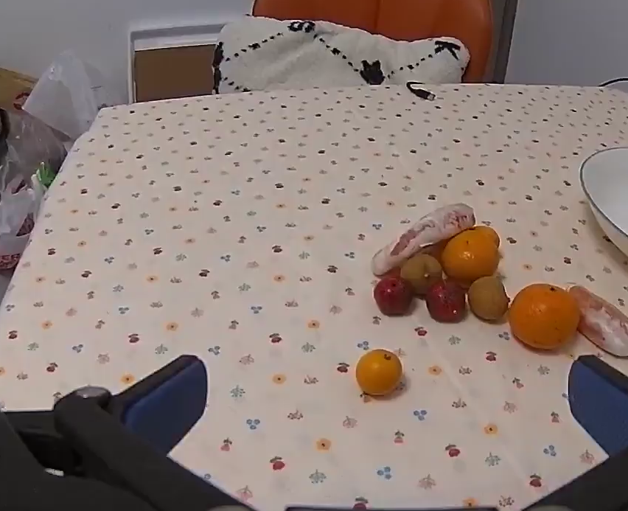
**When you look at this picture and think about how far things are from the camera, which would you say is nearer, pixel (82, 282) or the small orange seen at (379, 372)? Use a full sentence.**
Of the two, pixel (82, 282) and the small orange seen at (379, 372), the one nearest the camera is the small orange seen at (379, 372).

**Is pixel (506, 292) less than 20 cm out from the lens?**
no

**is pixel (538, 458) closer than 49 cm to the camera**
yes

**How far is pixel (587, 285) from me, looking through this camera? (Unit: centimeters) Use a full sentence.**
Seen from the camera, pixel (587, 285) lies at a depth of 36.4 cm.

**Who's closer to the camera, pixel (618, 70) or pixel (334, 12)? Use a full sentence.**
In the depth comparison of pixel (618, 70) and pixel (334, 12), the closer one is pixel (334, 12).

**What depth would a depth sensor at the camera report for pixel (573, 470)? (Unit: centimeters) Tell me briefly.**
In camera coordinates, pixel (573, 470) has a depth of 24.8 cm.

